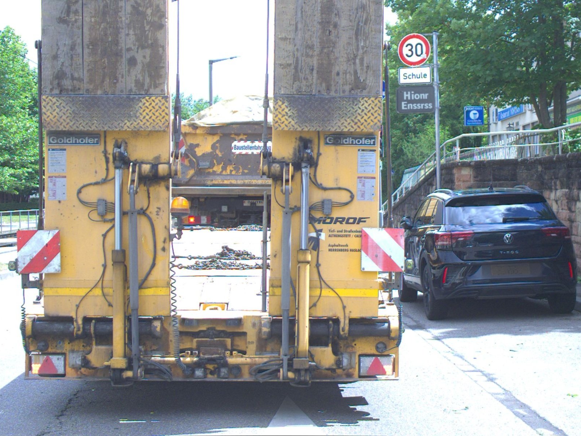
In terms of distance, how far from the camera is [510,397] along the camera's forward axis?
31.1ft

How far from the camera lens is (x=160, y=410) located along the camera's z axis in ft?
29.0

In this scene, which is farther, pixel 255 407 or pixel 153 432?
pixel 255 407

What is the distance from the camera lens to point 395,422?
8.41 meters

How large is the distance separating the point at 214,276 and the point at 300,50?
2.72 meters

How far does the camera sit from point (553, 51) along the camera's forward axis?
2476cm

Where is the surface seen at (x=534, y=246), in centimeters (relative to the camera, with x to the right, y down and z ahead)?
(280, 32, 1433)

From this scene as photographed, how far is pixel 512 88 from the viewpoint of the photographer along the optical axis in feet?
82.9

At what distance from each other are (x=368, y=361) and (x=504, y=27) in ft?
55.3

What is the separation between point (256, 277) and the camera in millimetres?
10244

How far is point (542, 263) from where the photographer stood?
1444 cm

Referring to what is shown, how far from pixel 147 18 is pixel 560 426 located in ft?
12.5

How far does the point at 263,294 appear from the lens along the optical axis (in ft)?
29.7

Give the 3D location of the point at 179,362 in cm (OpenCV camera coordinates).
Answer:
(-74, 96, 830)

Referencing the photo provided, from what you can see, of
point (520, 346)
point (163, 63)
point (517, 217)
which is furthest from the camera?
point (517, 217)

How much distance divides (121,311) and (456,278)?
7069 mm

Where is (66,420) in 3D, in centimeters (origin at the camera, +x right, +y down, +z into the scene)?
(-152, 137, 842)

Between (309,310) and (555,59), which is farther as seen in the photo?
(555,59)

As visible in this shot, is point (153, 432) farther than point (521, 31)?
No

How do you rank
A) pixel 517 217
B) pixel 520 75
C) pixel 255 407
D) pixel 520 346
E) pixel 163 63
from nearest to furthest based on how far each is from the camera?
1. pixel 163 63
2. pixel 255 407
3. pixel 520 346
4. pixel 517 217
5. pixel 520 75

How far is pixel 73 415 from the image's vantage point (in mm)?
8594

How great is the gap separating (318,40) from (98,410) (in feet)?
9.64

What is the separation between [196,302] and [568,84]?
17.7 meters
